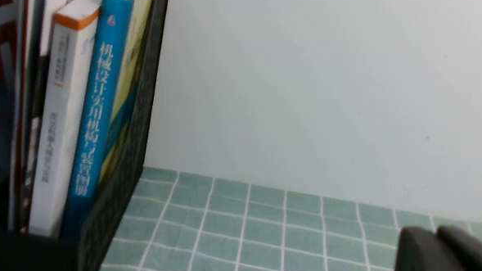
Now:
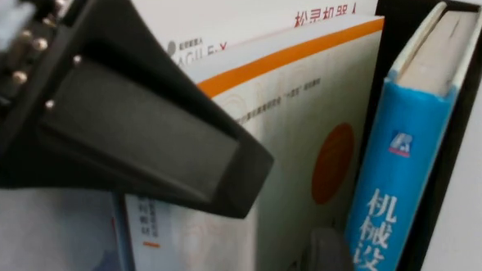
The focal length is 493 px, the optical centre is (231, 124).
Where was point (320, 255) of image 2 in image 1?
on the gripper
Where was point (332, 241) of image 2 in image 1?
on the gripper
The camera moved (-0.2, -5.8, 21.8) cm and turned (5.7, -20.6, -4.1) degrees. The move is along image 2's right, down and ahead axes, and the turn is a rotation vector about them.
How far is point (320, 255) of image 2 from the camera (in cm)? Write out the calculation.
Same point in image 1: it moves with the camera, so can't triangulate
Depth by eye ~ 9.7 cm
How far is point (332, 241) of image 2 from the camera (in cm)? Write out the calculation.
Same point in image 1: it moves with the camera, so can't triangulate
Depth by eye ~ 10.3 cm
